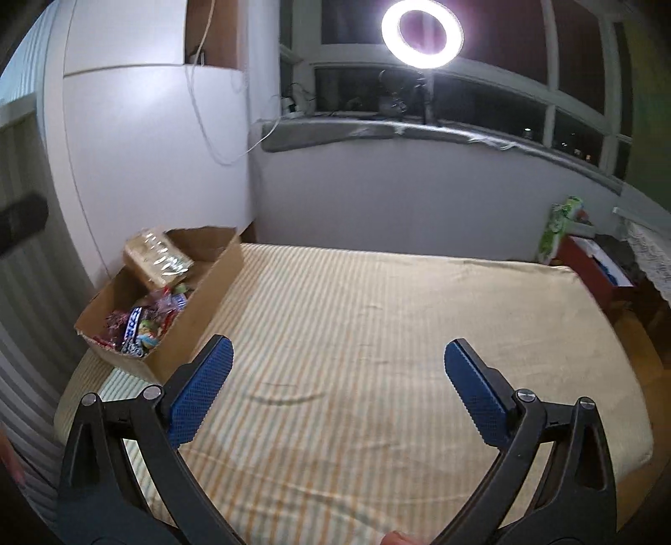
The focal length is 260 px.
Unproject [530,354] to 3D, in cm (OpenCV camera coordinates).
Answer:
(24.3, 11.3, 24.4)

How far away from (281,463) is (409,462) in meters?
0.11

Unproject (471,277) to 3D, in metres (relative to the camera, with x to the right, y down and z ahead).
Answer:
(0.216, 0.020, 0.376)

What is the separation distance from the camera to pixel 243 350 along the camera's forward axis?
0.27 m

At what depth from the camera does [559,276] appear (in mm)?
359

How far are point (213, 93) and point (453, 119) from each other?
1314 millimetres

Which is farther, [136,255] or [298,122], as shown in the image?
[298,122]

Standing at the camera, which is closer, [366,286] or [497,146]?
[366,286]

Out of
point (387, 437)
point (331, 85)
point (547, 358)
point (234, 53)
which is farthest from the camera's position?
point (331, 85)

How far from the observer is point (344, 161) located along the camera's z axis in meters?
0.77

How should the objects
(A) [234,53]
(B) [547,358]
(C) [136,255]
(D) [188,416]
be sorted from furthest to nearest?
(A) [234,53], (C) [136,255], (B) [547,358], (D) [188,416]

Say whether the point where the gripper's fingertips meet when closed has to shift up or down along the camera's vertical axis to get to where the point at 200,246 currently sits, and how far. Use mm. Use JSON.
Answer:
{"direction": "up", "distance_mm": 69}

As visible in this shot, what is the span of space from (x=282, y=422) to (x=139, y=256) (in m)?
0.33

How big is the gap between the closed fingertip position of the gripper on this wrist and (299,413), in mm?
134

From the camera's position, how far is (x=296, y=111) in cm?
101.5

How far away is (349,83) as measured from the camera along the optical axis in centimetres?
120.6

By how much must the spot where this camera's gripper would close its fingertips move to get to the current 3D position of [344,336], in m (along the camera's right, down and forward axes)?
(0.008, 0.046, 0.162)

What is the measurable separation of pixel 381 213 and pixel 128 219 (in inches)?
28.74

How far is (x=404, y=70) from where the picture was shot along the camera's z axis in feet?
3.65

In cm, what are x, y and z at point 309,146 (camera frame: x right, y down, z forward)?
(-8.5, -37.1, 75.0)

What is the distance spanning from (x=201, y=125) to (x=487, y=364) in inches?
27.66

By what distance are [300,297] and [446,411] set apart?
0.761 ft

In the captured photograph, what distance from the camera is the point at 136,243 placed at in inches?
12.96

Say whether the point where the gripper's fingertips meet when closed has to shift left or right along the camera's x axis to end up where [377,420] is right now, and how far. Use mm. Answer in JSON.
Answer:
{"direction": "right", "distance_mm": 36}

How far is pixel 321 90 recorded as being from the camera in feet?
4.12

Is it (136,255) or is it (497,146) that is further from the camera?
(497,146)

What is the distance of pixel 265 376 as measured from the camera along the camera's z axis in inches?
9.58
